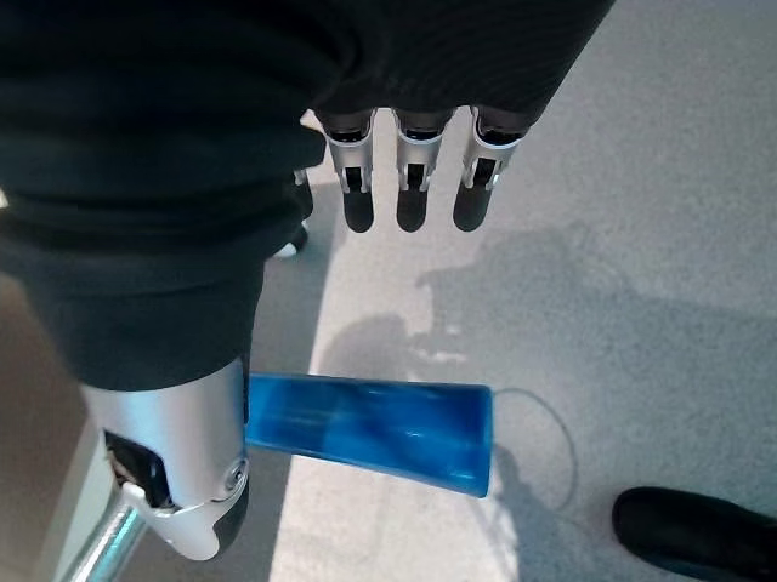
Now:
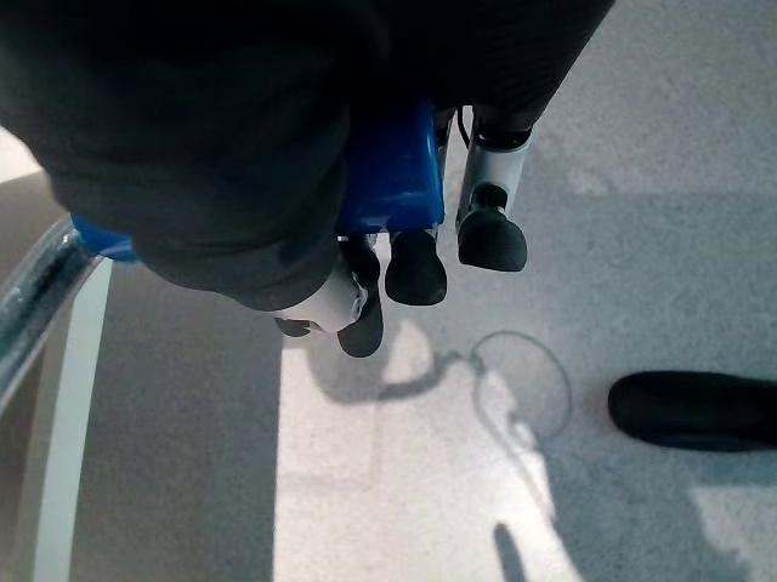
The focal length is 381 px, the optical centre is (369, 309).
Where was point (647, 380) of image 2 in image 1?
[654, 496]
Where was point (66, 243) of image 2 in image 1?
moved
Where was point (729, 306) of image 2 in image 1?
[742, 432]
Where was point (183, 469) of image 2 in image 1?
hidden
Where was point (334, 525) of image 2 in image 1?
out of view
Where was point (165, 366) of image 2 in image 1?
hidden
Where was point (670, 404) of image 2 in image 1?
[674, 526]
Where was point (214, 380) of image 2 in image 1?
hidden
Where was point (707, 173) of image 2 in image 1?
[730, 296]
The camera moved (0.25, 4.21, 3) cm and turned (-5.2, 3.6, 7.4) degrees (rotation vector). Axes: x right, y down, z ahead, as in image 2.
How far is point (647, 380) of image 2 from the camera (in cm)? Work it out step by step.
In image 1: (654, 496)
Lens distortion: small
With the camera's turn undone = (654, 496) rotated by (5.2, -3.6, -7.4) degrees = (627, 415)
Shift in y = 415 - 380 = 35 px
Pixels from centre = 415 - 309 = 106 px
Depth = (focal length · move down - pixels from centre · move ahead) / shift = (381 · 4.21 - 106 · 3) / 35 = (1604.01 - 318) / 35 = 1286.01 / 35 = 36.7 cm
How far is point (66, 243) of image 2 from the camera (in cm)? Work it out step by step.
In image 1: it moved, so can't triangulate
Estimated depth ≈ 13.1 cm
